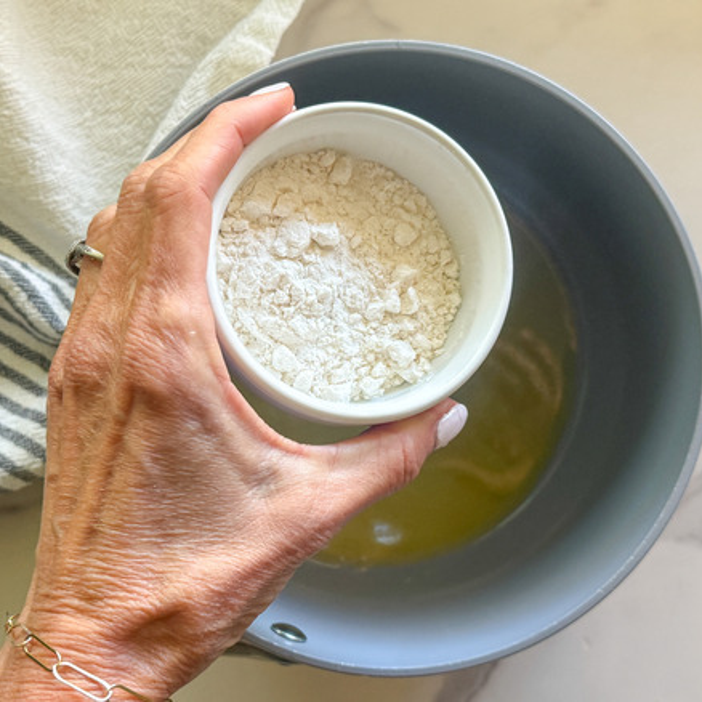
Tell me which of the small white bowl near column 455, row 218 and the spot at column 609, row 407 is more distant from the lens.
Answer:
spot at column 609, row 407
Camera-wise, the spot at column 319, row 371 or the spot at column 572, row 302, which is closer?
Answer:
spot at column 319, row 371
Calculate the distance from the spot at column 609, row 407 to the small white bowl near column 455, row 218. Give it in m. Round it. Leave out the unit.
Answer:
0.10
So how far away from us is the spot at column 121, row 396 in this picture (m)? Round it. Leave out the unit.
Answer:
0.30
